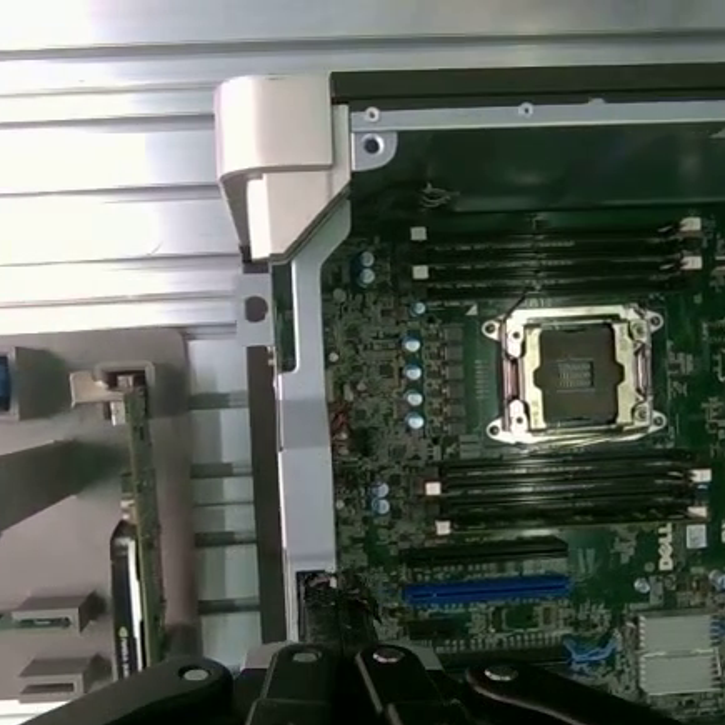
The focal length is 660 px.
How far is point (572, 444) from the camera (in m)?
0.361
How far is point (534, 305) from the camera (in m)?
0.358
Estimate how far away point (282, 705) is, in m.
0.090
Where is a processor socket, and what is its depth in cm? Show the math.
Position in the image: (577, 374)
Edges: (502, 378), (651, 372)
Size in the image = √((651 − 502)² + (378 − 372)²) = 149 px
True size ≈ 8.3 cm
Distance from the camera = focal length × true size / size in the image = 660 × 8.3 / 149 = 36.8 cm
